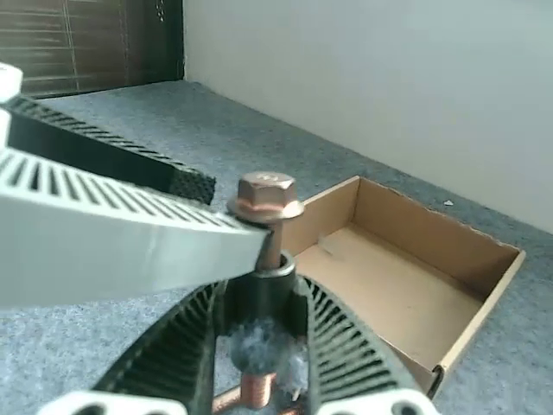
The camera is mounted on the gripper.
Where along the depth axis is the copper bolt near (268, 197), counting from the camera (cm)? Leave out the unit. 10.0
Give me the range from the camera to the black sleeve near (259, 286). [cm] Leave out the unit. 10.9
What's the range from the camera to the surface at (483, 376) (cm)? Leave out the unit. 25.5
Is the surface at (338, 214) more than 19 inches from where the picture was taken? No
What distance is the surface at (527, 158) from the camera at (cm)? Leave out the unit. 40.8
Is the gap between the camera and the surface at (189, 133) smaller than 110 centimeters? Yes
